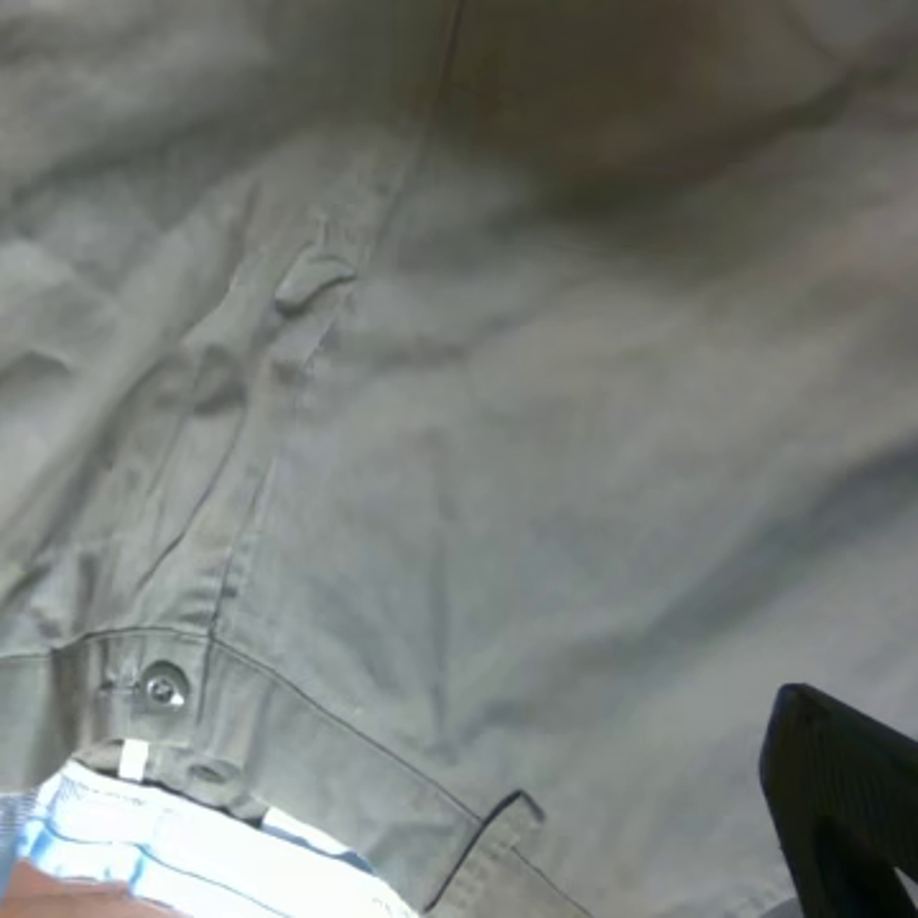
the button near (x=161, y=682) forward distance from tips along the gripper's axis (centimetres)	13.5
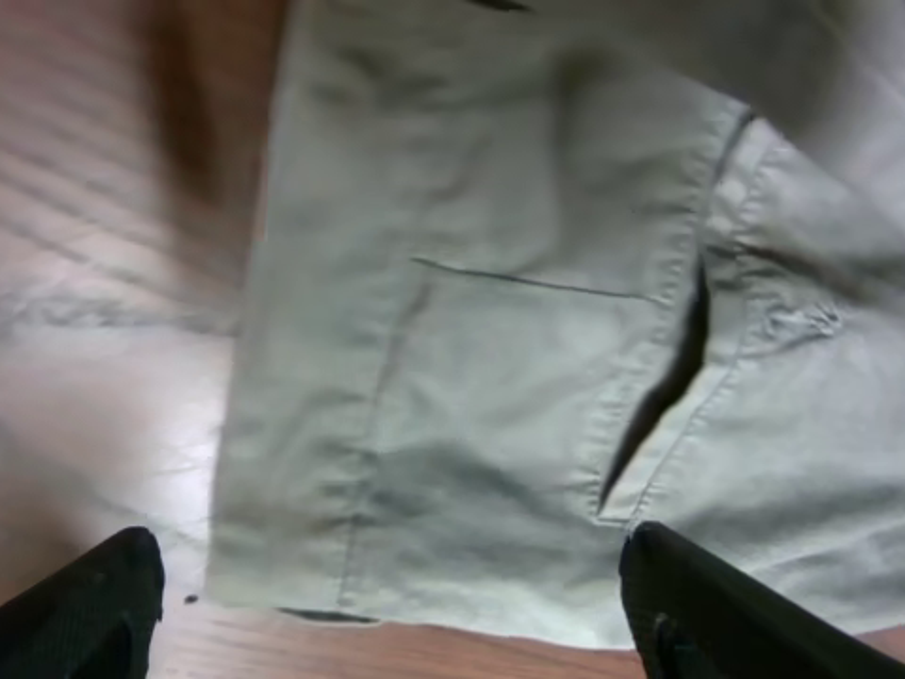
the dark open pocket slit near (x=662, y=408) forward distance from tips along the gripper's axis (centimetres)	9.5
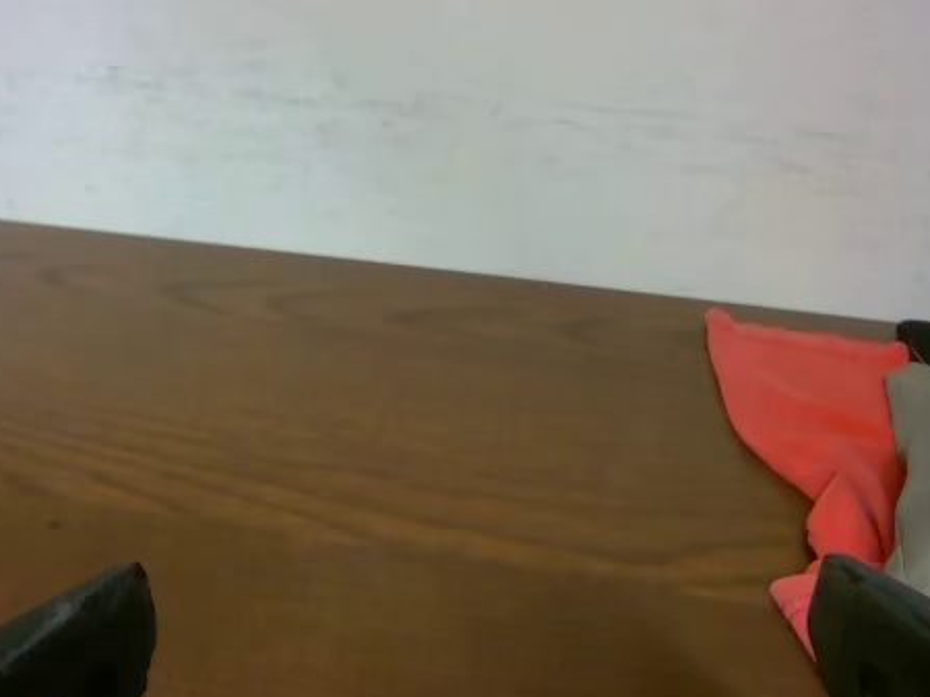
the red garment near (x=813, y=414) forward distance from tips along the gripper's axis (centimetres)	31.2
